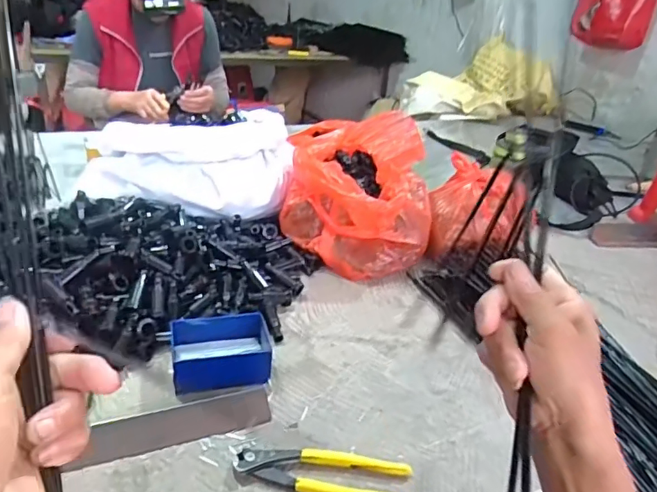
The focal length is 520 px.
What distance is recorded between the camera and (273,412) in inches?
22.10

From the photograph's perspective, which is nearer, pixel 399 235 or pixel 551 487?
pixel 551 487

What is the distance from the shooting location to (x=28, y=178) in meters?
1.08

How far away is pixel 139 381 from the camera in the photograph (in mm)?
589

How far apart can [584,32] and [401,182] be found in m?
1.85

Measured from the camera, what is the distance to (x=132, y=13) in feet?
5.48

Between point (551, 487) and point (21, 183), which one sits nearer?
point (551, 487)

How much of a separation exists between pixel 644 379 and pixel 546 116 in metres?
2.07

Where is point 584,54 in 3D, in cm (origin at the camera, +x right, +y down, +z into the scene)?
(110.6, -82.8, 223.7)

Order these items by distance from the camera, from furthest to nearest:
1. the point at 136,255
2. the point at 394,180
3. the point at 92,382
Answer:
1. the point at 394,180
2. the point at 136,255
3. the point at 92,382

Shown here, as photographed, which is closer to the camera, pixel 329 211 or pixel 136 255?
pixel 136 255

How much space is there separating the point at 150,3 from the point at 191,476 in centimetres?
135.3

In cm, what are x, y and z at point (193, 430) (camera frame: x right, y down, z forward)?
(-14.1, 19.2, 53.9)

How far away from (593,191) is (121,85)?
1473 mm

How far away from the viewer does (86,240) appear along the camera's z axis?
2.219ft

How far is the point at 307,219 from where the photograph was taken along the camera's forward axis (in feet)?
2.89

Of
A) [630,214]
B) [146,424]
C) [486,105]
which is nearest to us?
[146,424]

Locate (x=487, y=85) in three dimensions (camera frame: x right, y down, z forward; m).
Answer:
(0.745, -0.754, 2.425)

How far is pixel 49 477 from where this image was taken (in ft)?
0.81

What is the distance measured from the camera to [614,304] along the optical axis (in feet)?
2.85

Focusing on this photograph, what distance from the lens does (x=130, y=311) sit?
2.087 feet

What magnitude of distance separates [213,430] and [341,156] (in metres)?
0.64

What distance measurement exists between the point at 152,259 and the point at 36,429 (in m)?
0.49
